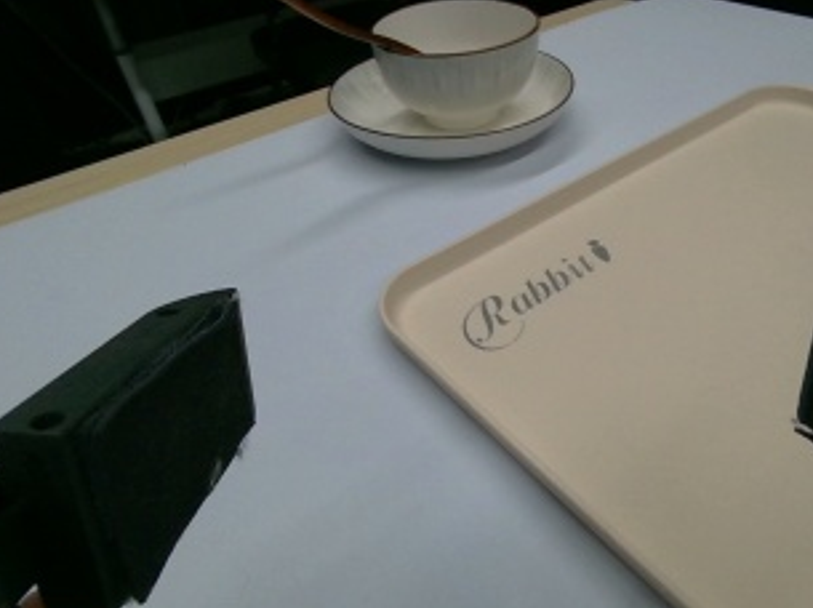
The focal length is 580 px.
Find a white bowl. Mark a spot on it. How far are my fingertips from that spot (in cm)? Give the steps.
Where the fingertips would meet: at (536, 322), depth ≈ 11.2 cm
White bowl: at (443, 25), depth ≈ 43.3 cm
Ahead = object depth - fingertip depth = 43.3 - 11.2 = 32.1 cm
Right of the fingertips ≈ -4.1 cm
Down from the fingertips ≈ -21.7 cm
Total distance = √(ahead² + right² + down²) = √(32.1² + (-4.1)² + (-21.7)²) = 39.0 cm
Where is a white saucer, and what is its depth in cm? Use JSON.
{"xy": [369, 110], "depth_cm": 43.9}
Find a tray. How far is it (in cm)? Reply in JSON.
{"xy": [609, 321], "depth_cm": 27.6}
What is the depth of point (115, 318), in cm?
29.3
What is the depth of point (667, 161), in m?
0.385
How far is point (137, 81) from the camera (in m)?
1.438
